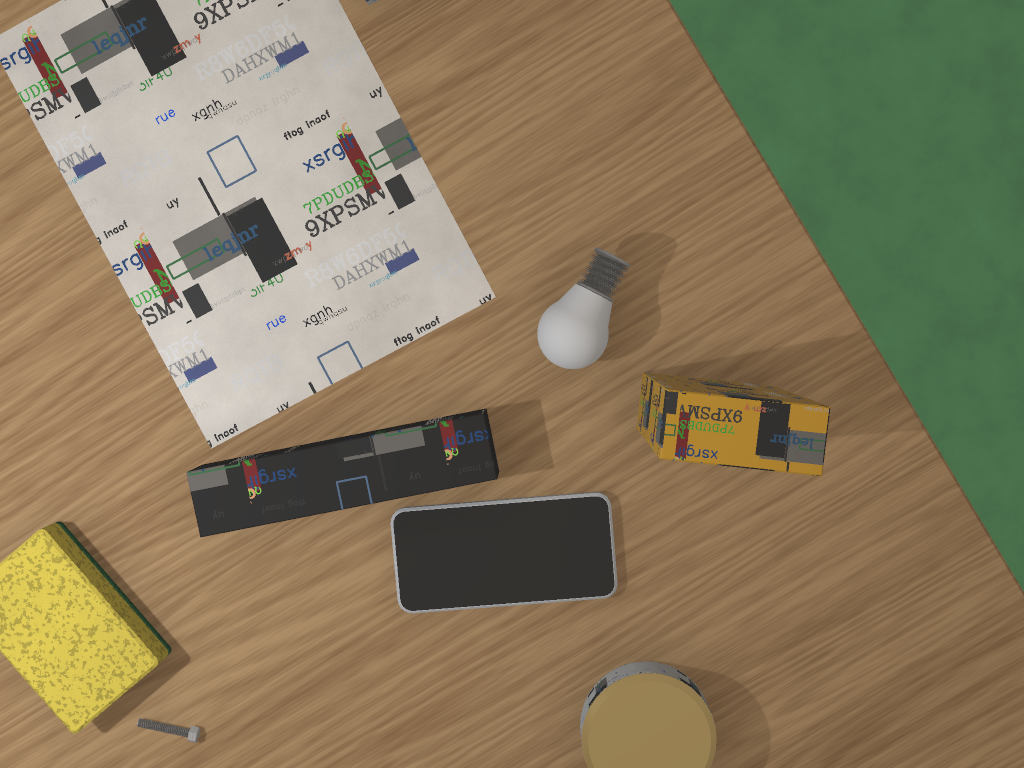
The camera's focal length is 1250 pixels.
<question>From this photo, how wide is the box at [343, 473]?</question>
<answer>0.044 m.</answer>
<question>Depth reading at the sponge at [72, 627]?</question>
<answer>0.795 m.</answer>
<question>i need the depth for the phone at [504, 552]</question>
<answer>0.808 m.</answer>
<question>The phone at [504, 552] — how wide is it in reality?</question>
<answer>0.069 m.</answer>
<question>how long the phone at [504, 552] is?</question>
<answer>0.141 m.</answer>
